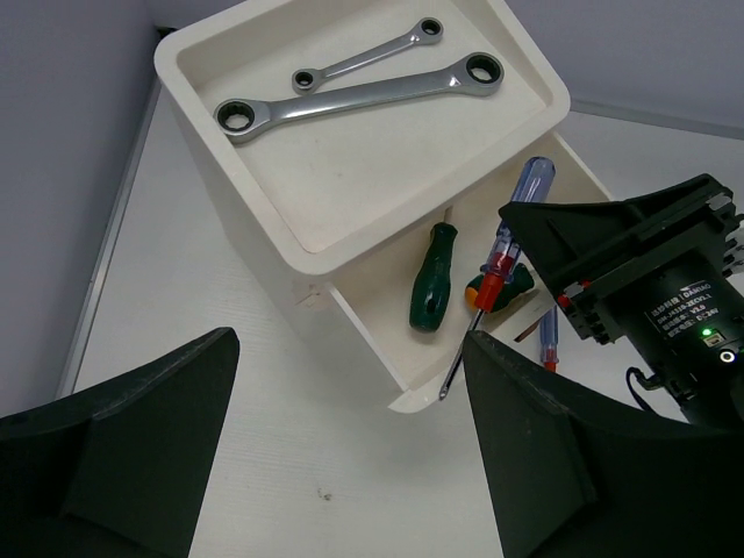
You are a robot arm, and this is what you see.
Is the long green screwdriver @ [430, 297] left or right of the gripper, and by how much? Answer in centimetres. right: 6 centimetres
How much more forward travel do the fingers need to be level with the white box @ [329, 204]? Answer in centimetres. 17 centimetres
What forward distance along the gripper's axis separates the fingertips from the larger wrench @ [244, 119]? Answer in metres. 0.23 metres
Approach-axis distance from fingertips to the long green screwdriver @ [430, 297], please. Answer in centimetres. 14 centimetres
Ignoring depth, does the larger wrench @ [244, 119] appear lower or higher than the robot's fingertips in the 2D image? higher
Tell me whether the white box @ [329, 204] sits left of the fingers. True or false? true
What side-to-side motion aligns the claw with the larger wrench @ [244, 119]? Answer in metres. left: 0.09 metres
